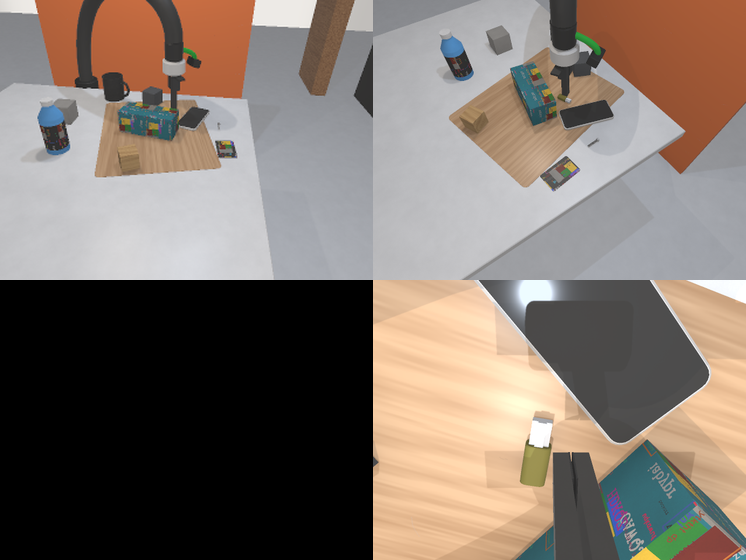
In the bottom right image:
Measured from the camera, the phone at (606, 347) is 16 centimetres away.
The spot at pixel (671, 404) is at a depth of 17 centimetres.
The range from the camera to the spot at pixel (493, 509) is 20 centimetres.
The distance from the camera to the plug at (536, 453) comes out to 18 centimetres.
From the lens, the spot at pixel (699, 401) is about 18 centimetres away.
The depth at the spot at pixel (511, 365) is 17 centimetres.
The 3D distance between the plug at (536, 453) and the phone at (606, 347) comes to 7 centimetres.
